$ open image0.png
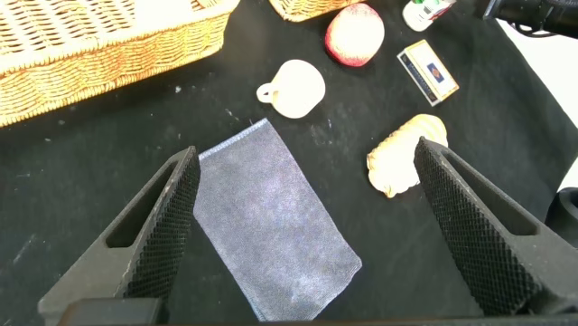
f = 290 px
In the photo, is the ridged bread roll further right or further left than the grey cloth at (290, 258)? right
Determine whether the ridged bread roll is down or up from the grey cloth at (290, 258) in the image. up
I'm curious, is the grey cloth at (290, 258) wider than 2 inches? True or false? true
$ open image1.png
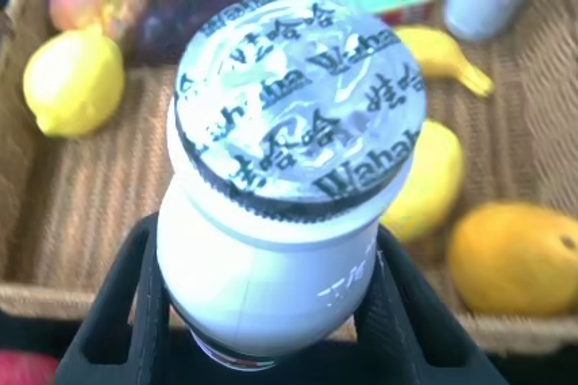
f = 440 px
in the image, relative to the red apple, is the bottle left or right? right
